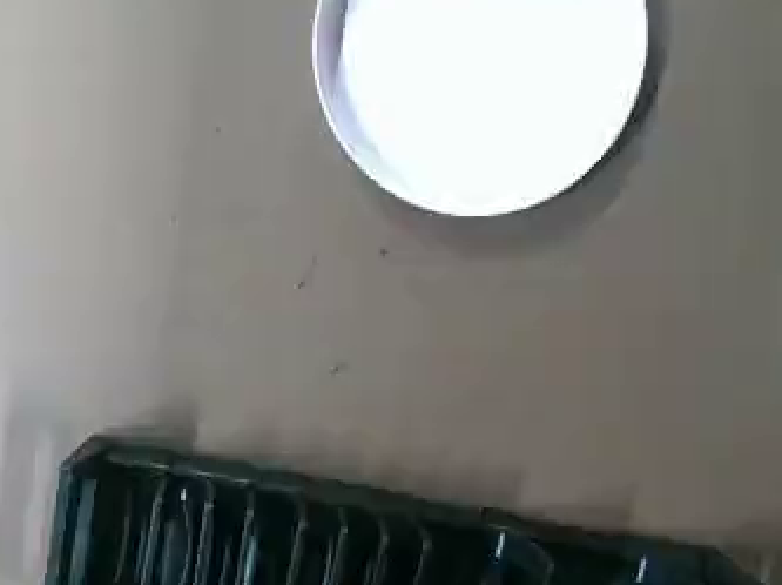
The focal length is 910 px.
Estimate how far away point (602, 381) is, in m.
0.552
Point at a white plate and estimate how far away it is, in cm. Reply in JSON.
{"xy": [482, 5], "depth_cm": 51.5}
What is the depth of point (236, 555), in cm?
54.5
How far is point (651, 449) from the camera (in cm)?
55.8
